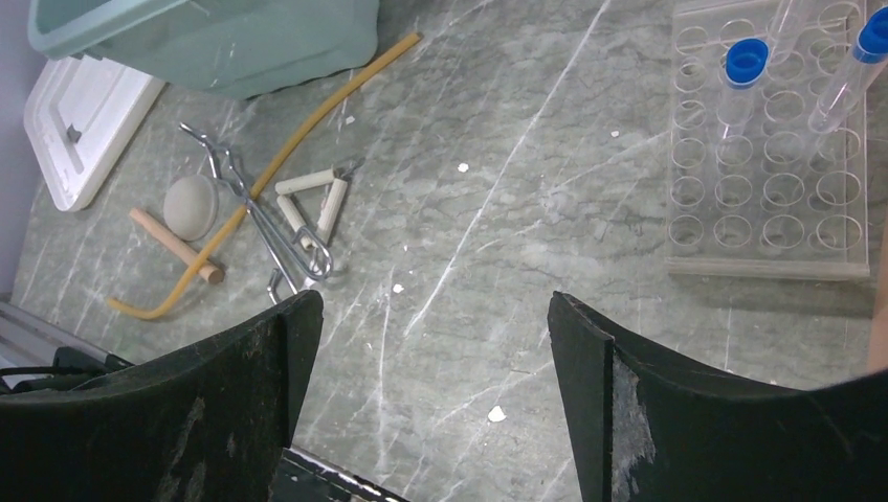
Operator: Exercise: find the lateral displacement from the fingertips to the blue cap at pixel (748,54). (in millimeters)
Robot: About 115 mm right.
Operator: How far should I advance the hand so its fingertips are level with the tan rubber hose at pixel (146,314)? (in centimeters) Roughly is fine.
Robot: 15 cm or so.
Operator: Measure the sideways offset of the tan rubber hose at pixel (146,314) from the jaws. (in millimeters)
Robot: 291 mm left.
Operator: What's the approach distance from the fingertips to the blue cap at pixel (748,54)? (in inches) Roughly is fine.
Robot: That'd be 3 in.
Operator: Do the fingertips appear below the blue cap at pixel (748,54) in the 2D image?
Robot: Yes.
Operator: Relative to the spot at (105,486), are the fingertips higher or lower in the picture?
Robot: The fingertips are higher in the picture.
